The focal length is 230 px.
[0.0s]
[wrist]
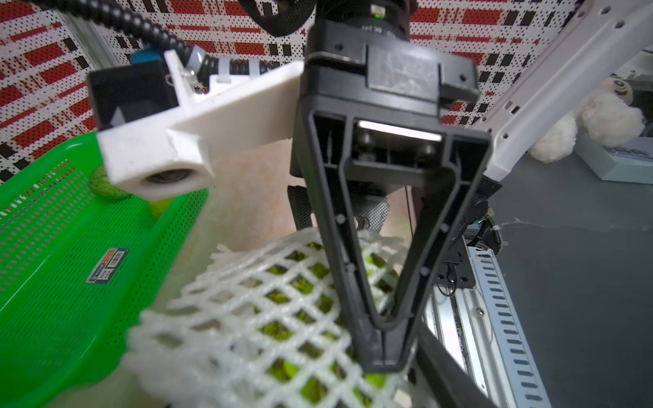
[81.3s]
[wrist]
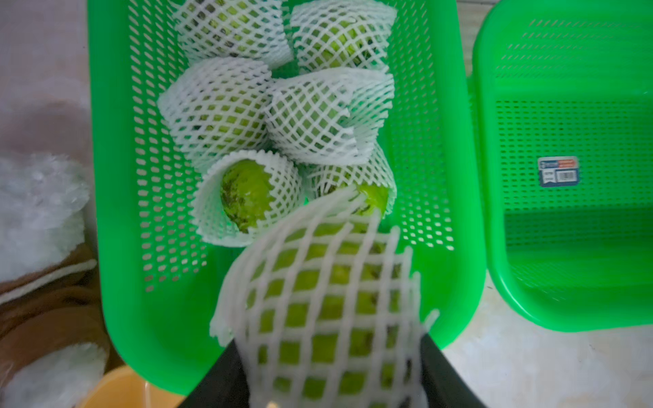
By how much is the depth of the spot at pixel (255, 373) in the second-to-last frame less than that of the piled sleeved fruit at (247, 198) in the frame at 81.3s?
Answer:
0.118 metres.
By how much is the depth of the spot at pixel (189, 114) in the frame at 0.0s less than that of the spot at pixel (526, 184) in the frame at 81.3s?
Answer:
0.194 metres.
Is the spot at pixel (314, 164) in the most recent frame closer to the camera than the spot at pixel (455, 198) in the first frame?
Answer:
No.
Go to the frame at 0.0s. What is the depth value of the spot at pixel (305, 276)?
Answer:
0.079 metres.
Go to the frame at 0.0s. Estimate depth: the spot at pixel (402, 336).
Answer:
0.074 metres.
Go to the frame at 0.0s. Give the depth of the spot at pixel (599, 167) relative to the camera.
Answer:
0.494 metres.
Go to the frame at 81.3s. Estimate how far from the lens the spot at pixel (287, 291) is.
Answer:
0.065 metres.
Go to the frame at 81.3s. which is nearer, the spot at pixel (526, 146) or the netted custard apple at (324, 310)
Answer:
The netted custard apple at (324, 310).
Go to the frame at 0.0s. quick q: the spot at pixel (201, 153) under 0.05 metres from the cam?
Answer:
No.
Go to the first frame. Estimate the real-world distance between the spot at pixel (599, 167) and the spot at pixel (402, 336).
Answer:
0.708 metres.
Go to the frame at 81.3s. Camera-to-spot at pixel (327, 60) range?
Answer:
0.203 metres.
